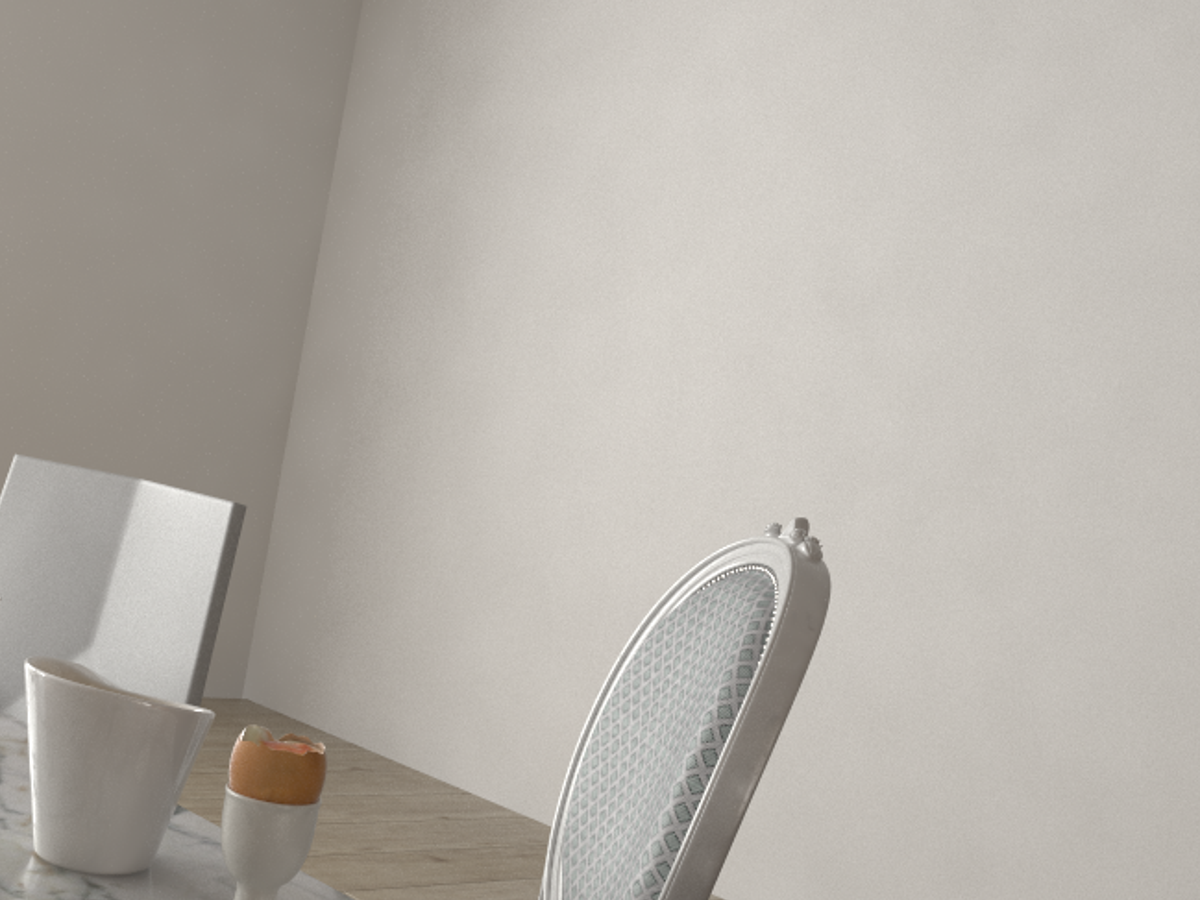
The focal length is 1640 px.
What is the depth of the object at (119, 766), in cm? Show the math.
Endpoints: (79, 665), (79, 871)
Physical size ≈ 12.0 cm
Apparent size = 871 - 665 = 206 px
Depth = focal length * physical size / apparent size = 1640 * 12.0 / 206 = 95.5 cm
